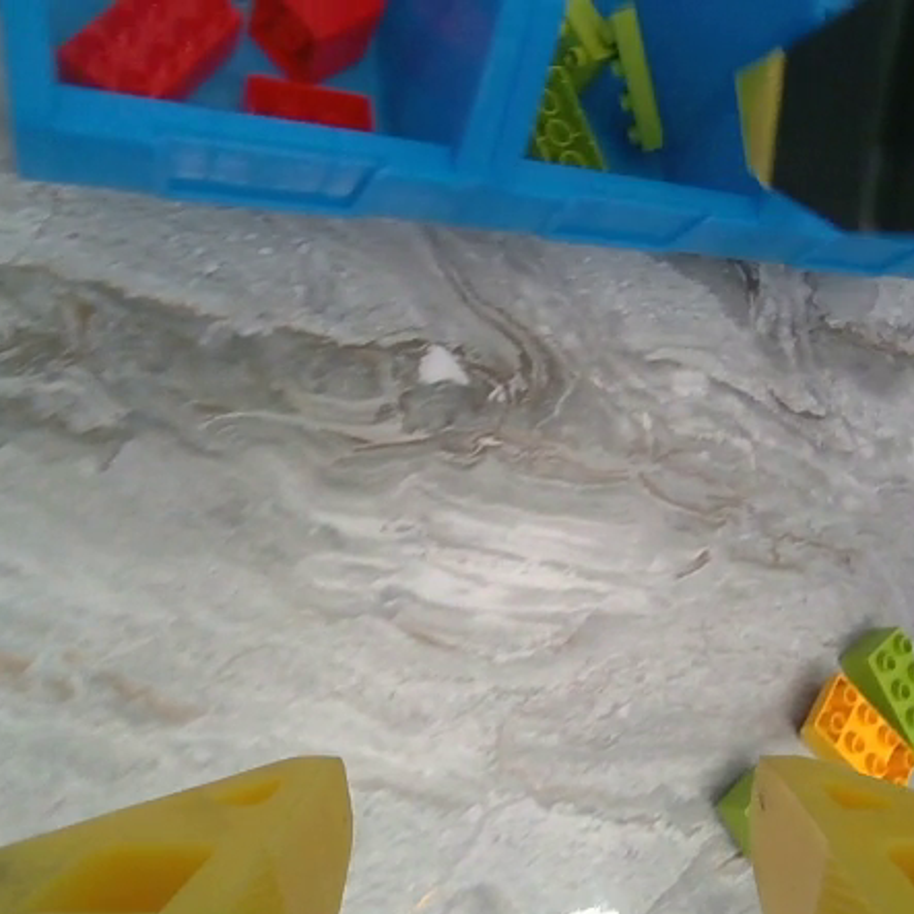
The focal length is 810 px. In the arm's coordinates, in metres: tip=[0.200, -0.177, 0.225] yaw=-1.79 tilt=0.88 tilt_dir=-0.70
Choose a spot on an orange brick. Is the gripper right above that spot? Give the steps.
Orange brick: pixel (846, 731)
Spot straight below the gripper: (245, 766)
Gap right in the image ≈ 0.265 m
Gap up in the image ≈ 0.012 m
Image right, in the arm's axes = (cos(yaw), sin(yaw)) = (cos(-1.79), sin(-1.79)) = (-0.217, -0.976)
Image up, in the arm's axes = (-sin(yaw), cos(yaw)) = (0.976, -0.217)
Move = gap right × image right + gap up × image up = 0.265 × (-0.217, -0.976) + 0.012 × (0.976, -0.217) = (-0.046, -0.261) m
Goal = tip + move = (0.200, -0.177) + (-0.046, -0.261) = (0.154, -0.438) m
Length of the move = √((-0.046)² + (-0.261)²) = 0.265 m
Lined up (within 0.02 m)? 0.265 ≥ 0.02, so no
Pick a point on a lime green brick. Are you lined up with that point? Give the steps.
Lime green brick: pixel (731, 803)
Spot straight below the gripper: (245, 766)
Gap right in the image ≈ 0.200 m
Gap up in the image ≈ -0.018 m
Image right, in the arm's axes = (cos(yaw), sin(yaw)) = (cos(-1.79), sin(-1.79)) = (-0.217, -0.976)
Image up, in the arm's axes = (-sin(yaw), cos(yaw)) = (0.976, -0.217)
Move = gap right × image right + gap up × image up = 0.200 × (-0.217, -0.976) + (-0.018) × (0.976, -0.217) = (-0.061, -0.191) m
Goal = tip + move = (0.200, -0.177) + (-0.061, -0.191) = (0.139, -0.368) m
Length of the move = √((-0.061)² + (-0.191)²) = 0.201 m
Lined up (within 0.02 m)? 0.201 ≥ 0.02, so no
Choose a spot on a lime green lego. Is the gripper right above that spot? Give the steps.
Lime green lego: pixel (884, 669)
Spot straight below the gripper: (245, 766)
Gap right in the image ≈ 0.290 m
Gap up in the image ≈ 0.041 m
Image right, in the arm's axes = (cos(yaw), sin(yaw)) = (cos(-1.79), sin(-1.79)) = (-0.217, -0.976)
Image up, in the arm's axes = (-sin(yaw), cos(yaw)) = (0.976, -0.217)
Move = gap right × image right + gap up × image up = 0.290 × (-0.217, -0.976) + 0.041 × (0.976, -0.217) = (-0.023, -0.292) m
Goal = tip + move = (0.200, -0.177) + (-0.023, -0.292) = (0.177, -0.469) m
Length of the move = √((-0.023)² + (-0.292)²) = 0.293 m
Lined up (within 0.02 m)? 0.293 ≥ 0.02, so no
